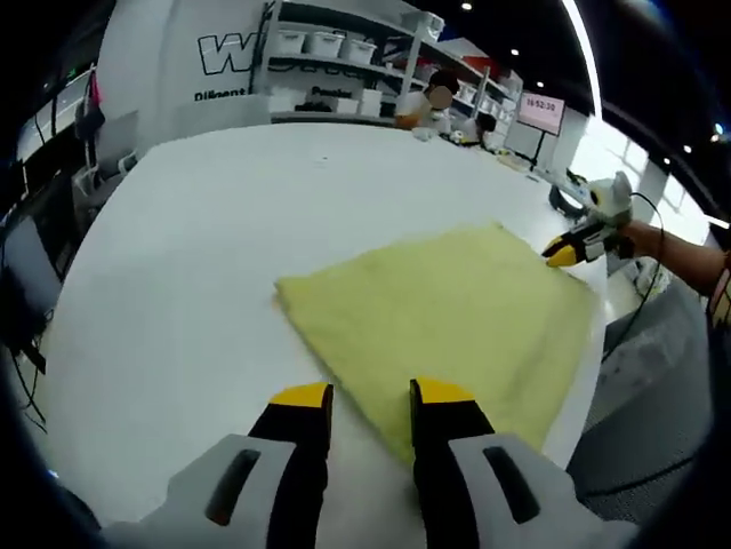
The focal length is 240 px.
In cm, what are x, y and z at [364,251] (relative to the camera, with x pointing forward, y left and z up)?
(24.4, 0.6, 2.4)

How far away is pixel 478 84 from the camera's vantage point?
267.5cm

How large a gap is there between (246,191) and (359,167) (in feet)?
0.780

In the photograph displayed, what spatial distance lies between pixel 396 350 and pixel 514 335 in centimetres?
11.9

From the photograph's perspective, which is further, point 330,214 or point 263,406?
point 330,214

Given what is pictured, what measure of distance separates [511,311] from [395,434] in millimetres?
170

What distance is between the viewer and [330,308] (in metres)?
0.179

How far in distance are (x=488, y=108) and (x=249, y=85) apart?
3501 mm

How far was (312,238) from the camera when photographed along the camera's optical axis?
0.244m

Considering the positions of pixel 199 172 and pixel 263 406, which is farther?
pixel 199 172

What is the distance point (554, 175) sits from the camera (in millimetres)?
2518

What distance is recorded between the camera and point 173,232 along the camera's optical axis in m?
0.210

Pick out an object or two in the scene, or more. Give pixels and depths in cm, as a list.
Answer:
- yellow garment [440, 315]: 19.6 cm
- white table [194, 230]: 22.0 cm

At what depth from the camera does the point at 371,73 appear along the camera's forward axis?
7.346 ft

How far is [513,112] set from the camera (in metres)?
3.319

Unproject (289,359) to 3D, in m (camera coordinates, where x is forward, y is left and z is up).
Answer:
(0.143, 0.052, -0.055)

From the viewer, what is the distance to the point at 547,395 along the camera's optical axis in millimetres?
145
